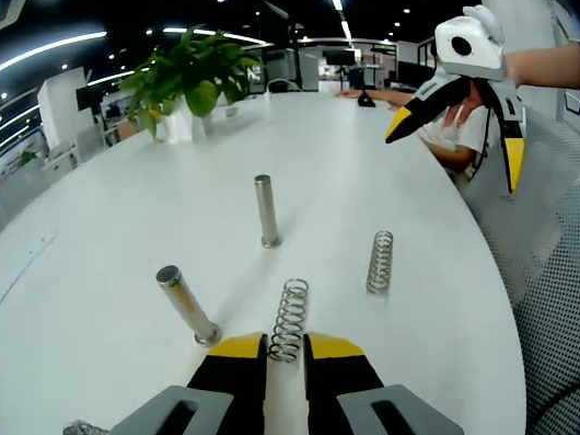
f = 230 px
**If the picture were mirrored vertically, on which side of the spring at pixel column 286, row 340 would the potted plant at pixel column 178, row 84 show up, right or left?**
Left.

**Of the statements the spring is nearer or the potted plant is nearer, regarding closeness to the lens, which one holds?**
The spring is nearer.

**To grab the potted plant, should the gripper move toward the left or right side of the image?**
Left.

**If the screen darkens row by row starting at the top, which of the potted plant or the spring goes dark first?**
The potted plant.

